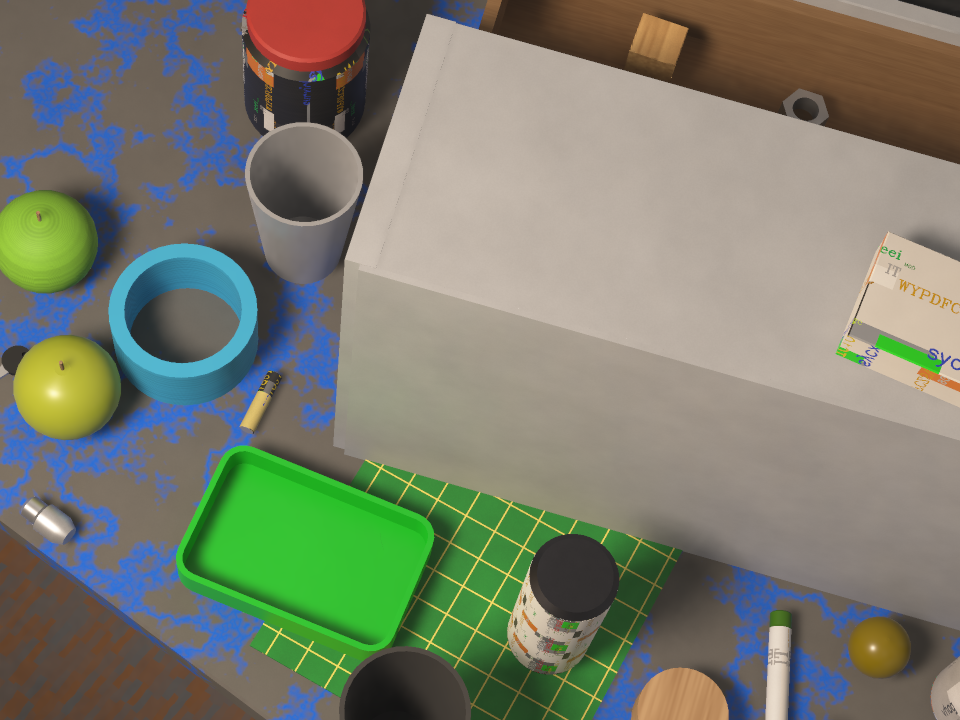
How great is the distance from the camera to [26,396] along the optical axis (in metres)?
1.251

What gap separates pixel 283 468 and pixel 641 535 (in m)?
0.239

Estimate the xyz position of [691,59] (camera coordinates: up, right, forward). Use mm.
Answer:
(186, 131, 1223)

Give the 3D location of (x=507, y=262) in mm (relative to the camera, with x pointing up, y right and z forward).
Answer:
(52, 15, 1061)

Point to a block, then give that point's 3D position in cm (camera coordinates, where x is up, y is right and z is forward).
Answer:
(656, 48), at (18.8, 10.6, 118.9)

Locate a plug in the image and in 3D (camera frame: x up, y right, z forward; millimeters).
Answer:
(48,521), at (-103, -274, 1254)

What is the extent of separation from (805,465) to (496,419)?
0.187 metres

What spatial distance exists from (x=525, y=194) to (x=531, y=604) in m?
0.248

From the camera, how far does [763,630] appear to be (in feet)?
4.227

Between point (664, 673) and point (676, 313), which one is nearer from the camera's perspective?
point (676, 313)

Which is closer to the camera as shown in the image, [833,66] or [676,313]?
[676,313]

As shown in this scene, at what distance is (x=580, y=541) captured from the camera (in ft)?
3.798

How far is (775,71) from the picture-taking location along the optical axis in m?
1.225

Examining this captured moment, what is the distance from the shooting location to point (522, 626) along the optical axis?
3.954 ft

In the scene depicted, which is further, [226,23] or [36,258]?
[226,23]

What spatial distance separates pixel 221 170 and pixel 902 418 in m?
0.553

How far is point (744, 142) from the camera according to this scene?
1.104m

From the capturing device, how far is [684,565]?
4.268 feet

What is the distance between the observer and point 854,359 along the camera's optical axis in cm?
105.3
